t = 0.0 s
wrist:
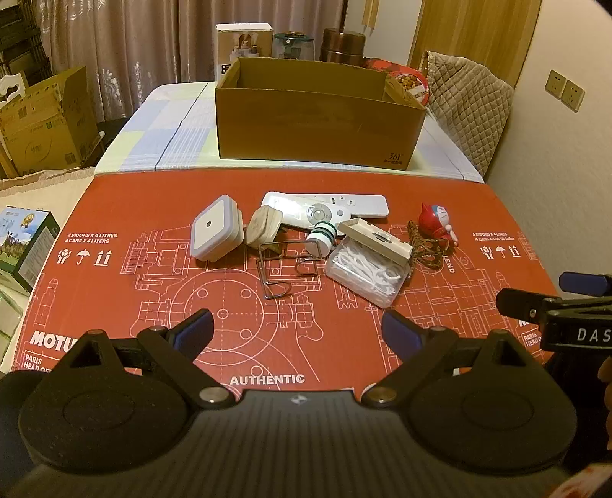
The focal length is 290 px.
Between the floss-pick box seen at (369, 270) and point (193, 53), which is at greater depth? point (193, 53)
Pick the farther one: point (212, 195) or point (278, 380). point (212, 195)
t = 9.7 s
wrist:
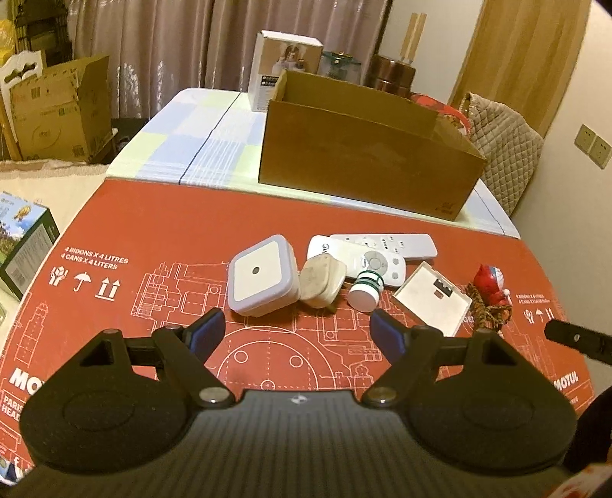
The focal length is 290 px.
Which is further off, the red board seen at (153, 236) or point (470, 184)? point (470, 184)
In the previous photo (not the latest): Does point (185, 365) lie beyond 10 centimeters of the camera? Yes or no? no
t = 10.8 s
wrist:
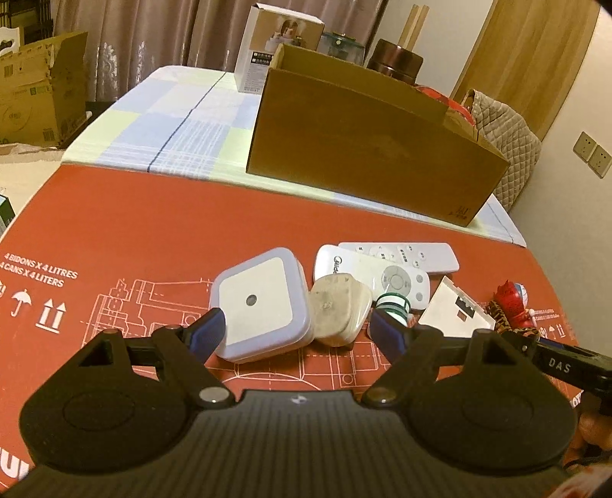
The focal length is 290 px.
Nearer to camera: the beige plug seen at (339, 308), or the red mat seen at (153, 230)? the beige plug
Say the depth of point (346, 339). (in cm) 18.2 centimeters
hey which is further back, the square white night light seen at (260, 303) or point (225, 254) point (225, 254)
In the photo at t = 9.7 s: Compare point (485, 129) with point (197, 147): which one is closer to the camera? point (197, 147)
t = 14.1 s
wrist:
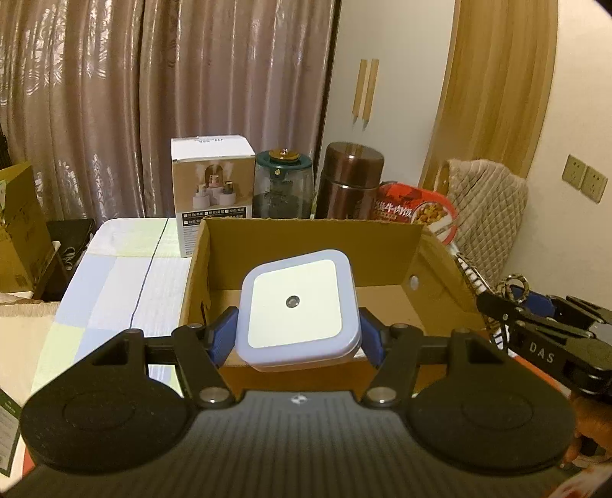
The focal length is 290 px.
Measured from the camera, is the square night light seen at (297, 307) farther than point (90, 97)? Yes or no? no
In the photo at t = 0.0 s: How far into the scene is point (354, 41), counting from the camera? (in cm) 56.7 centimeters
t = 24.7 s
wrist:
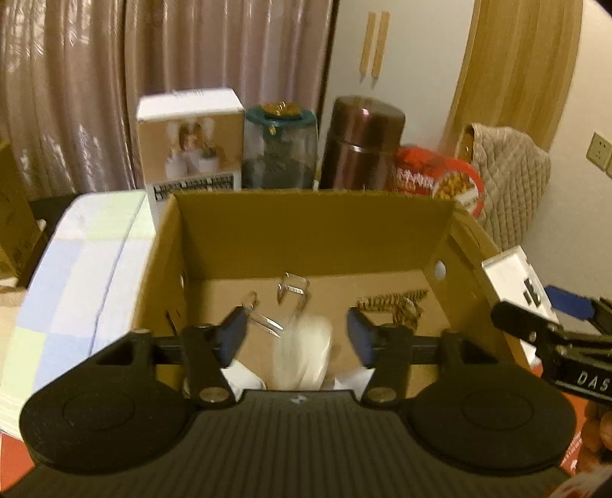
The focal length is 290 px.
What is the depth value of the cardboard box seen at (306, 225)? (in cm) 30.7 centimeters
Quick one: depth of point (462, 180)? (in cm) 44.7 centimeters
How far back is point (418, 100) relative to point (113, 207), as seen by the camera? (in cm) 16.3 centimeters
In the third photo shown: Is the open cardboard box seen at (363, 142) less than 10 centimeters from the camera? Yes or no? no
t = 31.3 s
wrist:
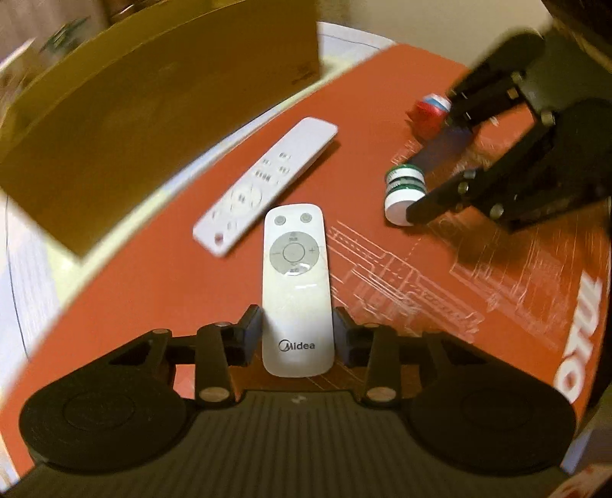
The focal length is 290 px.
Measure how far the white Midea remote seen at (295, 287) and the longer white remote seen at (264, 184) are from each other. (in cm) 8.9 centimeters
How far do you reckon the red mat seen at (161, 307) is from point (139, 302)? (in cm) 2.1 centimeters
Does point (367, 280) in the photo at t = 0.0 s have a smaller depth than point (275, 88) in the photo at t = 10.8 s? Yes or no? no
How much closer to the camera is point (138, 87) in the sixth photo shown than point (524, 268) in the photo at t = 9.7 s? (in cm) 24.5 centimeters
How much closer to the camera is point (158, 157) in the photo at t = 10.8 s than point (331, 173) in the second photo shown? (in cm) 9.1 centimeters
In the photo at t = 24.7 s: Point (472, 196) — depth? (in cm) 45.3 centimeters
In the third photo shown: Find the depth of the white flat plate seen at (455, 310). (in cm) 26.7 centimeters
